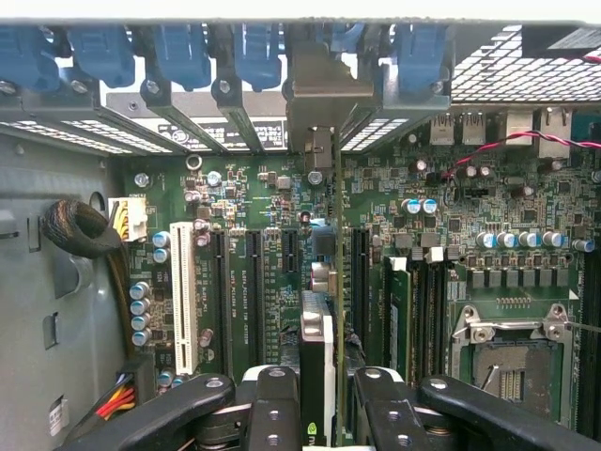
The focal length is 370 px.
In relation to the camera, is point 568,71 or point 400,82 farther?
point 568,71

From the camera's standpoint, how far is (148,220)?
21.5 cm

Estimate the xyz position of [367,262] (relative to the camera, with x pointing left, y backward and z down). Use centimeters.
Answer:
(-4.0, -21.6, 1.9)

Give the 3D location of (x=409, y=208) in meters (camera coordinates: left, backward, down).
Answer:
(-0.063, -0.213, -0.013)

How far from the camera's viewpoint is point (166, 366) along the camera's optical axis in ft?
0.716

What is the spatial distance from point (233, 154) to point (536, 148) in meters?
0.163

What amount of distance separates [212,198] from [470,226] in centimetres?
15.3

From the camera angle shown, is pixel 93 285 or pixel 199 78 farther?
pixel 93 285

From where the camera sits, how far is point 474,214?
0.721 ft

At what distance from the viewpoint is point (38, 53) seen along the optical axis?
0.093 meters

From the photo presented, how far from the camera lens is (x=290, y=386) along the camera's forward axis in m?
0.098

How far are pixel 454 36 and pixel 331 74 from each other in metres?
0.035

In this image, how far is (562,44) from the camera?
0.269 ft

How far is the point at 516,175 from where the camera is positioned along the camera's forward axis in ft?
0.716

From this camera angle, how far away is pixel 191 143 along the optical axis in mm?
194

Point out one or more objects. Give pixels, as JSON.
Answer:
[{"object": "gpu", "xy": [317, 339]}]

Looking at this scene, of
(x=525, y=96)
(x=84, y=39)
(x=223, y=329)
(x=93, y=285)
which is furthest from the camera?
(x=223, y=329)
